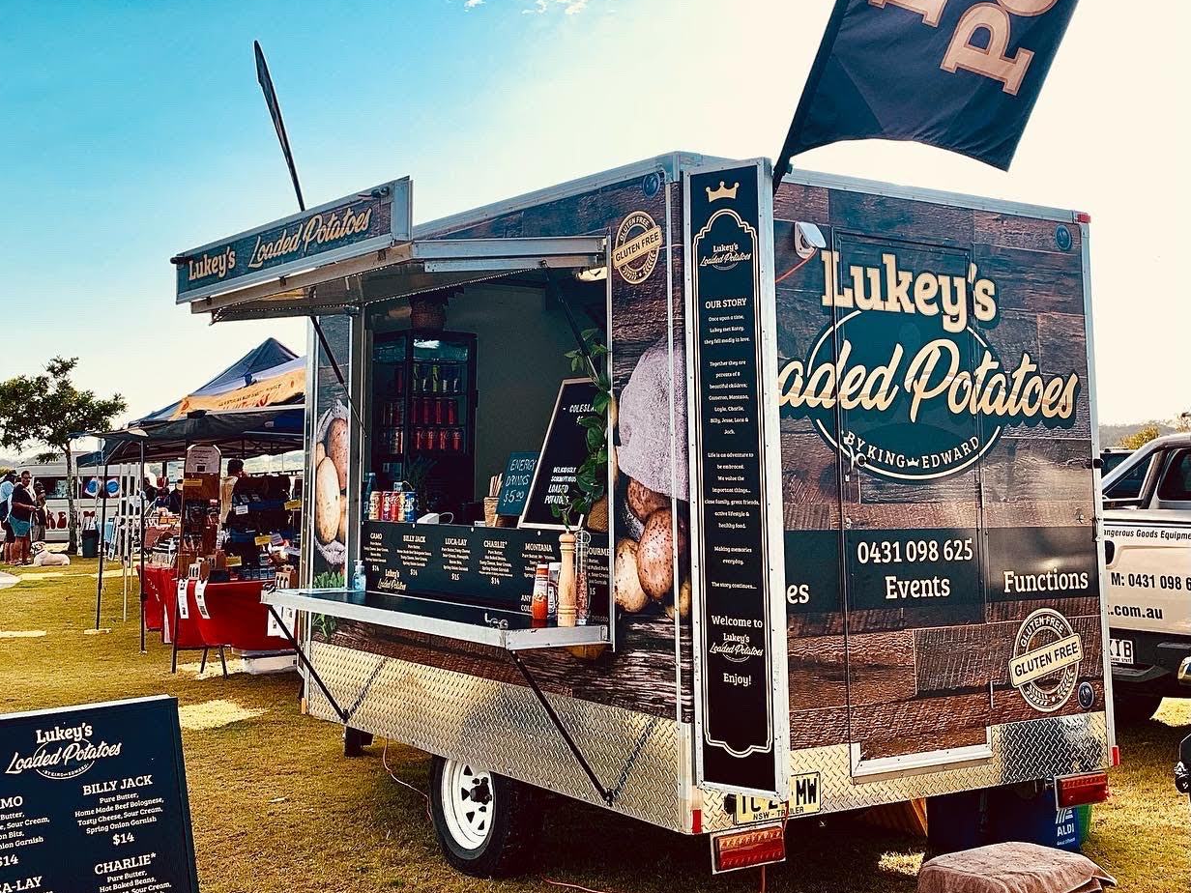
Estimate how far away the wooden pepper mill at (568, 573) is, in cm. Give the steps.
Edges: (567, 532), (566, 627)
Real span ≈ 36.4 cm
Span in the image = √((567 − 566)² + (627 − 532)²) = 95 px
Focal length ≈ 1300 px
Depth = focal length × real span ÷ span in the image = 1300 × 36.4 ÷ 95 = 498.1 cm
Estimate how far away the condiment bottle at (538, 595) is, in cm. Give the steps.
Edges: (541, 563), (539, 627)
Real span ≈ 25.1 cm
Span in the image = √((541 − 539)² + (627 − 563)²) = 64 px
Depth = focal length × real span ÷ span in the image = 1300 × 25.1 ÷ 64 = 509.8 cm
